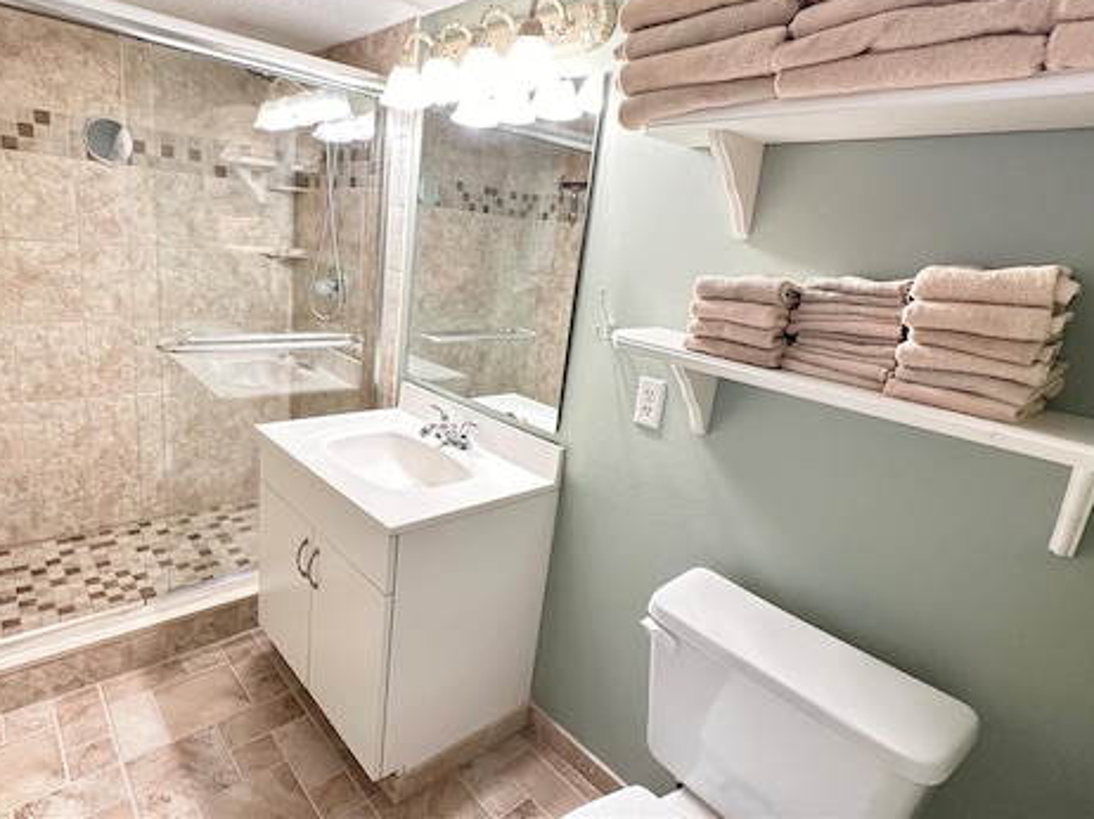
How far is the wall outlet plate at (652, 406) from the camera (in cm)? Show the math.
Opposite edges: (654, 377), (644, 428)
Physical size ~ 12.0 cm
Size in the image = sqrt((654 - 644)**2 + (428 - 377)**2) = 52 px
Focal length ~ 610 px
Depth = focal length * physical size / size in the image = 610 * 12.0 / 52 = 140.8 cm
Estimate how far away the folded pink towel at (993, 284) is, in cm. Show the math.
Opposite edges: (910, 286), (1079, 286)
Physical size ~ 21.6 cm
Size in the image = 1079 - 910 = 169 px
Depth = focal length * physical size / size in the image = 610 * 21.6 / 169 = 78.0 cm
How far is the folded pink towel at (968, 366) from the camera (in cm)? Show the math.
Opposite edges: (894, 351), (1055, 376)
Physical size ~ 21.6 cm
Size in the image = sqrt((1055 - 894)**2 + (376 - 351)**2) = 163 px
Depth = focal length * physical size / size in the image = 610 * 21.6 / 163 = 80.8 cm
